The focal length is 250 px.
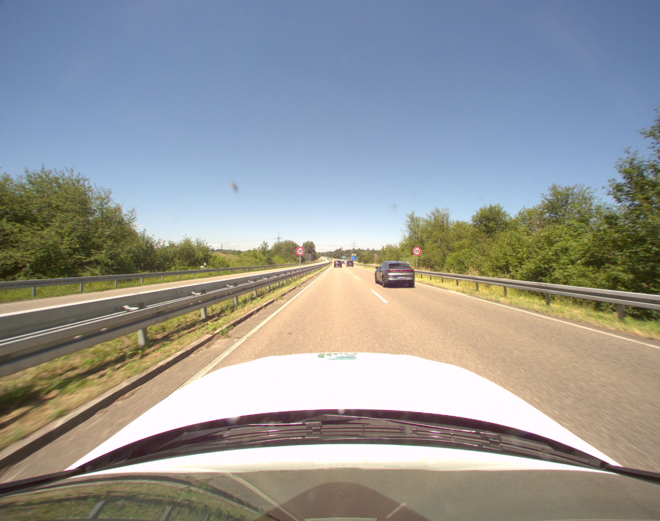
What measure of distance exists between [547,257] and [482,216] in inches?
365

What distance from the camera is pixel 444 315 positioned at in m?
6.71

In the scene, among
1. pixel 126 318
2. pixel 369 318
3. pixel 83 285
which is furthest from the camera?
pixel 83 285

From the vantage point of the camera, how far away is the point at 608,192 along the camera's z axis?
876 centimetres

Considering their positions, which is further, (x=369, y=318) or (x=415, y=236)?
(x=415, y=236)

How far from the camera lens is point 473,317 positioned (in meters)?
6.35

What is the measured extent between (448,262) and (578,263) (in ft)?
34.7

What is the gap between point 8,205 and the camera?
15686 millimetres

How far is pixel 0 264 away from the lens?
51.2 feet

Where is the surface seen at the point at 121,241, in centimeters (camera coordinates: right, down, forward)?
(-1720, -144, 1997)

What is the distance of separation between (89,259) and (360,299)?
2200 cm

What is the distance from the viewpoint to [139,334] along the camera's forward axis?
473 cm

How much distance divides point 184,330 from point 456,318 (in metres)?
6.38

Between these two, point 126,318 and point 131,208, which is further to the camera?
point 131,208

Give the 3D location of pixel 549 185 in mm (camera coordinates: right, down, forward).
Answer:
(11990, -4062, 13755)

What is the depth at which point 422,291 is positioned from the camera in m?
11.9

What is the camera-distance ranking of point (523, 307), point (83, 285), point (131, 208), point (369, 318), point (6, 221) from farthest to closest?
point (131, 208) > point (6, 221) > point (83, 285) > point (523, 307) > point (369, 318)

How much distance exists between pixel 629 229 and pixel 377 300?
9.87 meters

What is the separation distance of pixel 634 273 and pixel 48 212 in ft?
104

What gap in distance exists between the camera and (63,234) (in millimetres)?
17044

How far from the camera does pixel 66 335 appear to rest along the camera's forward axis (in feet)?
9.29

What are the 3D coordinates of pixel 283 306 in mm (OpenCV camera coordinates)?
(-1732, 1593, 8395)
